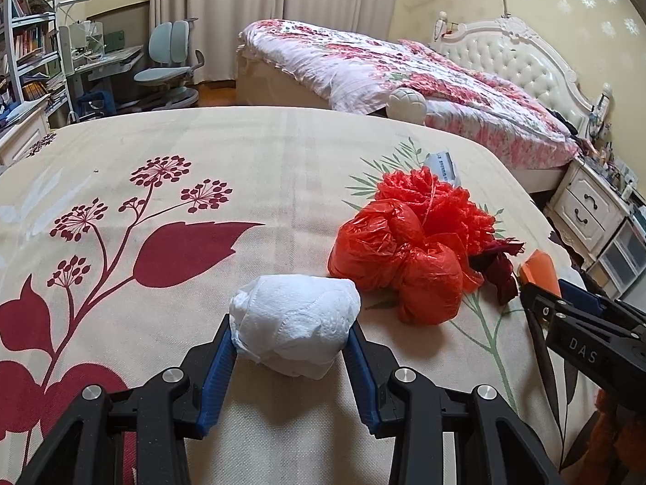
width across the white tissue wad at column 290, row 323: 42 mm
